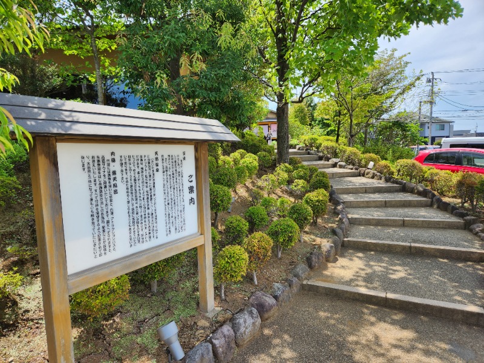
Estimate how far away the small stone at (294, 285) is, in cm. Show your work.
Endpoints: (290, 276), (297, 292)
Real span: about 31.1 cm
Apparent span = sqrt((297 - 290)^2 + (292 - 276)^2) = 17 px
Focal length: about 270 px
Distance from the camera = focal length * real span / apparent span = 270 * 31.1 / 17 = 493.9 cm
